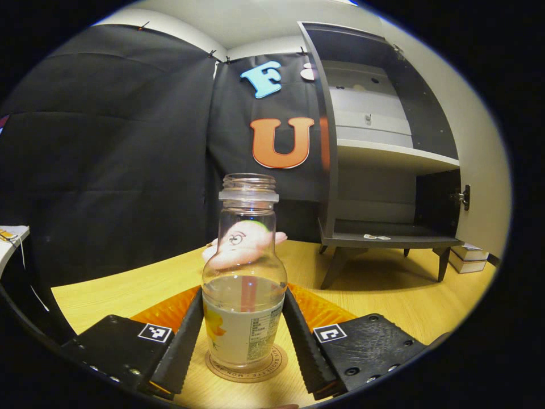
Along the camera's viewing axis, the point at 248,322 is 8.8 cm out.
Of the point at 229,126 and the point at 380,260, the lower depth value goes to the point at 380,260.
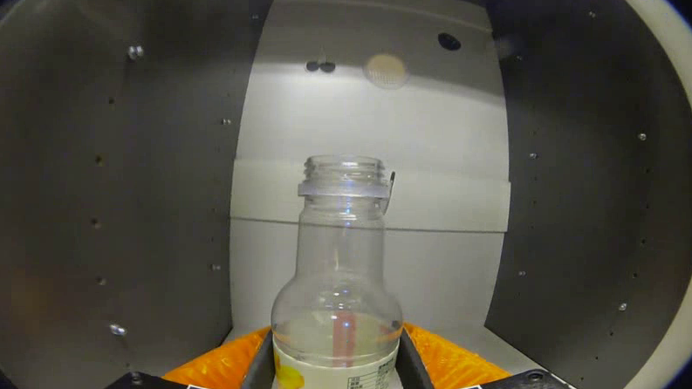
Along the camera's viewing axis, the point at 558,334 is 17.3 cm out.
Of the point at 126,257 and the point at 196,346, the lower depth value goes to the point at 126,257.
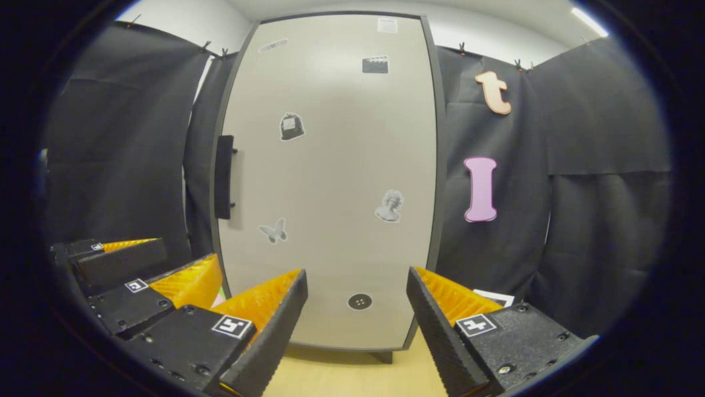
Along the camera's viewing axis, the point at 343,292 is 32.7 cm out.
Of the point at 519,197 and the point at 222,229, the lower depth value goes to the point at 222,229.
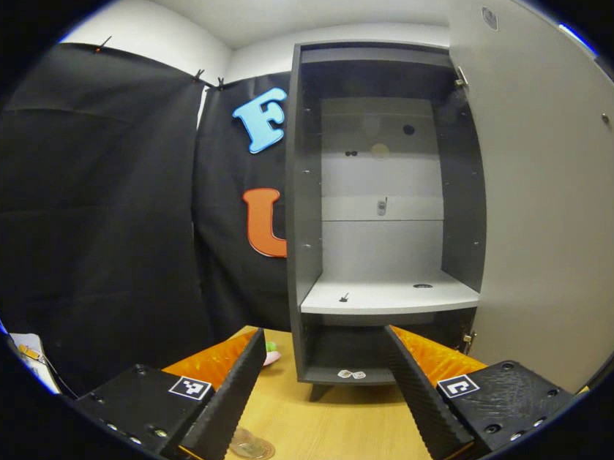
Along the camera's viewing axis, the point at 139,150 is 69.6 cm out.
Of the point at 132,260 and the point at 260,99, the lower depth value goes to the point at 132,260.
